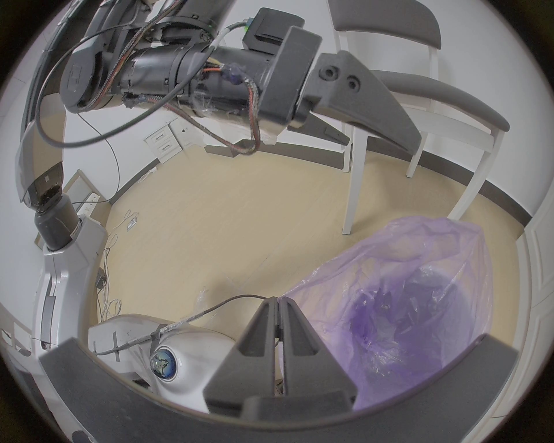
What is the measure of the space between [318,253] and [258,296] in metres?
0.230

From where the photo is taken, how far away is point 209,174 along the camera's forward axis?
1.013 meters

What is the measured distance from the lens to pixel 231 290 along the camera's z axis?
1.470 ft

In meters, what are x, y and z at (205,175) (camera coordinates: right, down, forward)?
(-0.532, -0.344, 1.021)

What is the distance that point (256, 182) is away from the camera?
791 mm

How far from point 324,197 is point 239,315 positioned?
21.17 inches

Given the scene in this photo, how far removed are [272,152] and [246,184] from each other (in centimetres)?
33.8

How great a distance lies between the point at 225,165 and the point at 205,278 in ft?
2.737

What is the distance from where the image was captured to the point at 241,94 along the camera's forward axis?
0.071m

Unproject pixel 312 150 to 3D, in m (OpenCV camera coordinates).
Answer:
(0.191, -0.380, 0.740)

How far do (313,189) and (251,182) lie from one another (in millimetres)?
349

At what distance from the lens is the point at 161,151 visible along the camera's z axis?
1642mm

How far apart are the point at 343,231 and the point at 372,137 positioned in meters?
0.649

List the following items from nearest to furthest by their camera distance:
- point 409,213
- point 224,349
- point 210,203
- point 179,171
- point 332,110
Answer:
point 332,110 → point 224,349 → point 409,213 → point 210,203 → point 179,171

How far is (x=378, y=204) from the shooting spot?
520 millimetres

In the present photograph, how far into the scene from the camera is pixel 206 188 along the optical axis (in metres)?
0.893

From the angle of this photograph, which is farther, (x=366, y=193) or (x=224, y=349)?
(x=366, y=193)

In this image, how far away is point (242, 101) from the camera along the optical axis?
76 mm

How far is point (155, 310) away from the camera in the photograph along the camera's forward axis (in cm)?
43.7

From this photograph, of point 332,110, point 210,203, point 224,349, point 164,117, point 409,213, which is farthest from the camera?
point 164,117

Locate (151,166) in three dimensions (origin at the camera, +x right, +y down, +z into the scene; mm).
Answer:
(-1811, -791, 1679)

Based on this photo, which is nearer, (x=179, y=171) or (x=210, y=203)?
(x=210, y=203)

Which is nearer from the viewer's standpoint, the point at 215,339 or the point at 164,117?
the point at 215,339
